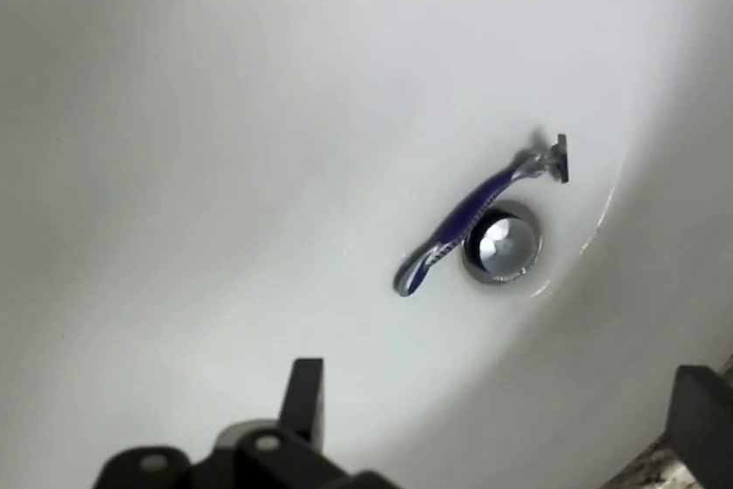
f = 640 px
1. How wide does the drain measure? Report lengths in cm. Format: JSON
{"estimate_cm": 5.2}
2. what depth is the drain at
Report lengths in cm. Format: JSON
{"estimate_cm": 38.0}
